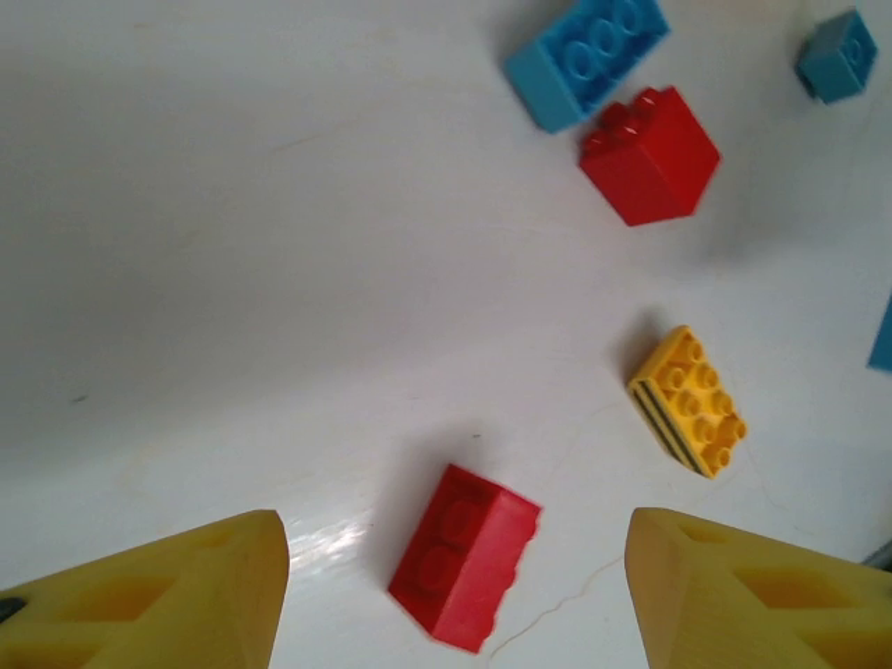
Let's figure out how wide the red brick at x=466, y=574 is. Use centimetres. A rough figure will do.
roughly 4 centimetres
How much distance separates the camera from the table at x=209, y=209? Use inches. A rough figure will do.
Close to 6 inches.
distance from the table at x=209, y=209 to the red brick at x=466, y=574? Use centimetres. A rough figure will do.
Straight line: 13 centimetres.
